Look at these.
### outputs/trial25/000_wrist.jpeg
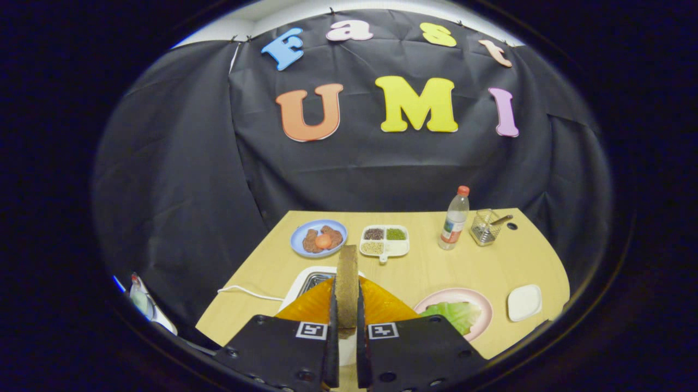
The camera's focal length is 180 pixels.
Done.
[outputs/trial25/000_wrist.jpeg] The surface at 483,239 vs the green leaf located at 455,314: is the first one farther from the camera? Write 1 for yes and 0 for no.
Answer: 1
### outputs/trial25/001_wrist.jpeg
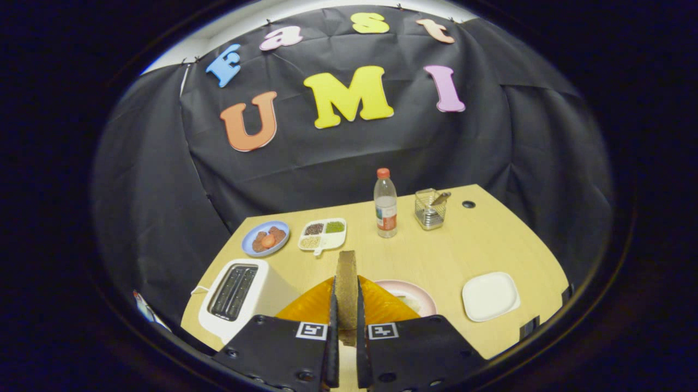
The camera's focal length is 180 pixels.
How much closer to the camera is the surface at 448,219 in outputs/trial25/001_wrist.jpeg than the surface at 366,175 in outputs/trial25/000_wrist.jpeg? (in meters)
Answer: 0.262
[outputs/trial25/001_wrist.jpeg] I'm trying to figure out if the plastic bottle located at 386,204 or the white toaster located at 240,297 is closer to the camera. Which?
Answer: white toaster
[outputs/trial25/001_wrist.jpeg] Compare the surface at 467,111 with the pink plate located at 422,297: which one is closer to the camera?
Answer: pink plate located at 422,297
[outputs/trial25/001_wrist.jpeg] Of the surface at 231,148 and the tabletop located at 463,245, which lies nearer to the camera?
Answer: tabletop located at 463,245
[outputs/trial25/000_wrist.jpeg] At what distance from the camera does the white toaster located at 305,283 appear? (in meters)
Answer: 0.260
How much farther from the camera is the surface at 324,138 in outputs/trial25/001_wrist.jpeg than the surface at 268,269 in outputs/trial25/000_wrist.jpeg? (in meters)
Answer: 0.292
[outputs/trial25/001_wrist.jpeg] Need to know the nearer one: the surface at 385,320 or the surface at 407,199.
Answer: surface at 385,320
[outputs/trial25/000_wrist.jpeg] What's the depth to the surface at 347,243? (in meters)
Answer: 0.583
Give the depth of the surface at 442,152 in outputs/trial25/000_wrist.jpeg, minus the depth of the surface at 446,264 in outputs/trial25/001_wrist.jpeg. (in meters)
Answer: 0.346
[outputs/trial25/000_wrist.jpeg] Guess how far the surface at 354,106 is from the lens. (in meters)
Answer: 0.682
